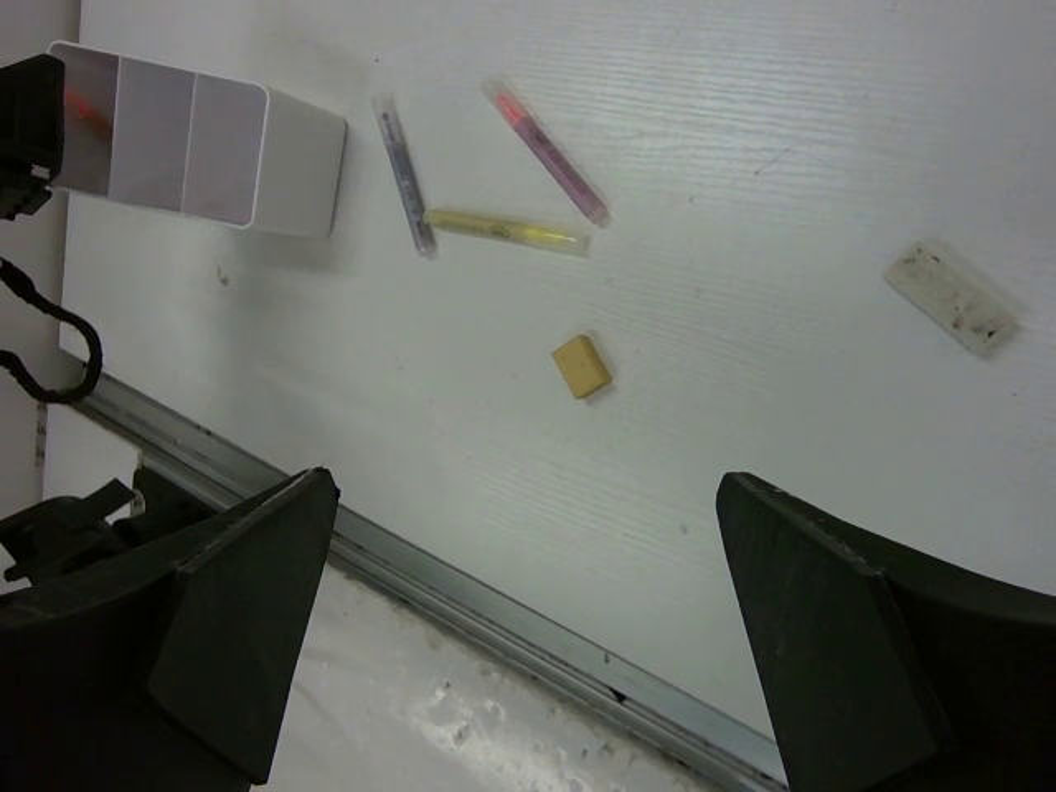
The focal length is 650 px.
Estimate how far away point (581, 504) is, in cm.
39.7
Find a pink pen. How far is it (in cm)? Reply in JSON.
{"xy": [504, 99], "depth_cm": 40.3}
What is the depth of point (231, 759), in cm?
9.9
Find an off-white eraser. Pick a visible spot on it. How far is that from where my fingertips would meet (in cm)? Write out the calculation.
Where the fingertips would meet: pixel (522, 484), depth ≈ 14.9 cm
Off-white eraser: pixel (929, 276), depth ≈ 28.8 cm
Ahead = object depth - fingertip depth = 28.8 - 14.9 = 13.9 cm
Right of the fingertips ≈ 18.3 cm
Down from the fingertips ≈ -7.3 cm
Total distance = √(ahead² + right² + down²) = √(13.9² + 18.3² + (-7.3)²) = 24.1 cm
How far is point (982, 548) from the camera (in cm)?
29.1
